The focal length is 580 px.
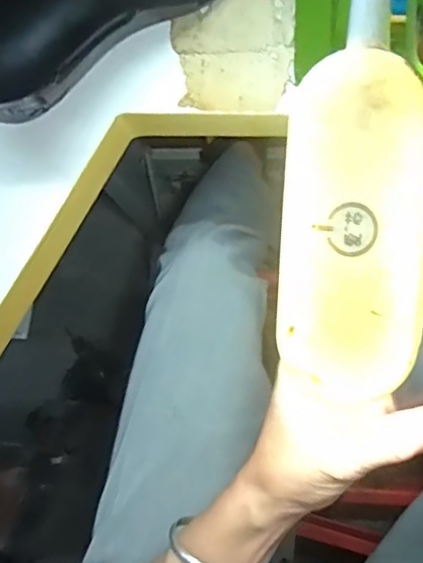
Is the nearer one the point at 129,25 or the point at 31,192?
the point at 129,25

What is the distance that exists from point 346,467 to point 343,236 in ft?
0.547

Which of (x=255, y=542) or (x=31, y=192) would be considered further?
(x=31, y=192)

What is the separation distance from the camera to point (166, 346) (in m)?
0.518

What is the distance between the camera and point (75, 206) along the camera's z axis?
1.553 feet

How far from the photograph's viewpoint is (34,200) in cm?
52.3

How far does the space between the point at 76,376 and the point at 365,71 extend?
1.109 m

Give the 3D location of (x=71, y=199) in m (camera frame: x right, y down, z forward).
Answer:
(-0.102, -0.062, 0.467)

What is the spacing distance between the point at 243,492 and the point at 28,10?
1.160ft

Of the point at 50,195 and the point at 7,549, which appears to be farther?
the point at 7,549

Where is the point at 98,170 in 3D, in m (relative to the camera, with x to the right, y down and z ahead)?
(-0.085, -0.087, 0.479)

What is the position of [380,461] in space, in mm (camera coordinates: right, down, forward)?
(77, 81, 252)

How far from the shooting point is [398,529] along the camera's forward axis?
22.33 inches

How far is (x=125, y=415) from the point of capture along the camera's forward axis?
0.534m

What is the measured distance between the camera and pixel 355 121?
127mm

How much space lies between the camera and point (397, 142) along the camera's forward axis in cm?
12.5

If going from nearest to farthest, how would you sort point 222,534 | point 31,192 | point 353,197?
point 353,197, point 222,534, point 31,192

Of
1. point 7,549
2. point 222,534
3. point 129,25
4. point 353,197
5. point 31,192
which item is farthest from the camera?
point 7,549

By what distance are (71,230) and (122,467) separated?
203 millimetres

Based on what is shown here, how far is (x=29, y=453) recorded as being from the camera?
3.563ft

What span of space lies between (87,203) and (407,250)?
0.390 m

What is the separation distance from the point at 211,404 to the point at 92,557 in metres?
0.159

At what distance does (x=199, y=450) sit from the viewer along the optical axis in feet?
1.572
